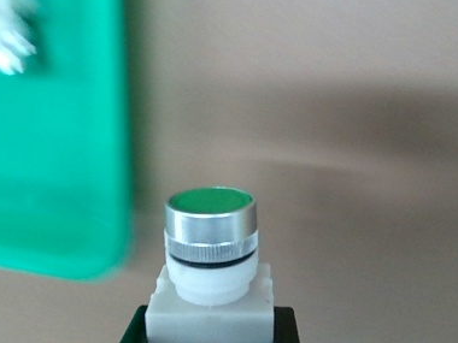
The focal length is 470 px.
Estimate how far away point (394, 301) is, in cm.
26.6
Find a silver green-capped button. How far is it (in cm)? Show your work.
Pixel: (211, 229)
Opposite edges: (165, 225), (257, 225)
Apparent span = 257 - 165 = 92 px
Real span ≈ 2.7 cm
Distance from the camera = focal length · real span / apparent span = 470 · 2.7 / 92 = 13.8 cm
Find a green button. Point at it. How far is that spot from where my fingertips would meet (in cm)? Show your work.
Where the fingertips would meet: at (214, 333), depth ≈ 16.4 cm
Green button: at (204, 200), depth ≈ 14.4 cm
Ahead = object depth - fingertip depth = 14.4 - 16.4 = -2.0 cm
Right of the fingertips ≈ -0.2 cm
Down from the fingertips ≈ -4.9 cm
Straight-line distance = √(ahead² + right² + down²) = √((-2.0)² + (-0.2)² + (-4.9)²) = 5.3 cm
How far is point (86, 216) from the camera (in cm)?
29.2
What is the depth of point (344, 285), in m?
0.270
